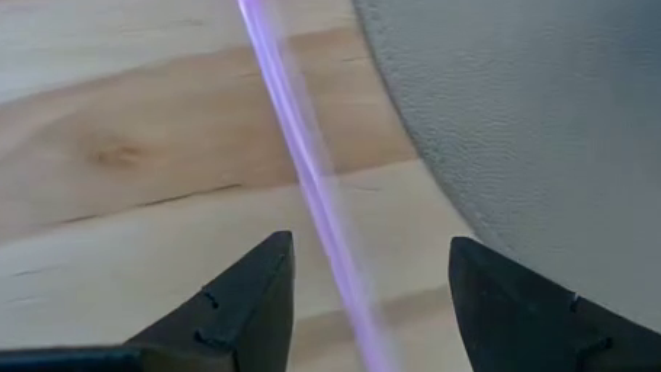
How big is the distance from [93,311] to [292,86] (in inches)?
3.74

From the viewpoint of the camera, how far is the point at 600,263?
0.16 meters

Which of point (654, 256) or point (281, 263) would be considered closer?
point (281, 263)

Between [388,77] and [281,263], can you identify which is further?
[388,77]

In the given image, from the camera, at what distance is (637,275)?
0.532 ft

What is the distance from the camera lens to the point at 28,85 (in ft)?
0.44

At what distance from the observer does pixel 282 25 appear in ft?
0.45

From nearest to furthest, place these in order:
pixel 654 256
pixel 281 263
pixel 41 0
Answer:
pixel 281 263 → pixel 41 0 → pixel 654 256

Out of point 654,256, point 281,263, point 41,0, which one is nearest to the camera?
point 281,263

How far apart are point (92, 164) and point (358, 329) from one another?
0.10m

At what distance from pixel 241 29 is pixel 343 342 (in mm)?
105

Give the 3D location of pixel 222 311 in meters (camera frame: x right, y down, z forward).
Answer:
(-0.016, 0.018, 0.069)

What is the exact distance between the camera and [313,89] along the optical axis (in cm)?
14.2

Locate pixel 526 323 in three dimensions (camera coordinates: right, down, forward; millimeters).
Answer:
(30, 21, 73)

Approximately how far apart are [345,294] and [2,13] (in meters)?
0.13

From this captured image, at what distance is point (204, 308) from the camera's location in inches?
2.75

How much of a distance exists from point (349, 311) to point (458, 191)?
53 millimetres

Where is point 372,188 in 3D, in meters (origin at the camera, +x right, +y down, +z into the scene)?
(0.013, 0.001, 0.150)

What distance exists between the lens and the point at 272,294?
8.0 centimetres

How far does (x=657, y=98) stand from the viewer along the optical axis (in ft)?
0.49

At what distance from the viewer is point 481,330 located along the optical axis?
0.292 feet

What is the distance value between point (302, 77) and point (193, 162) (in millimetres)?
42
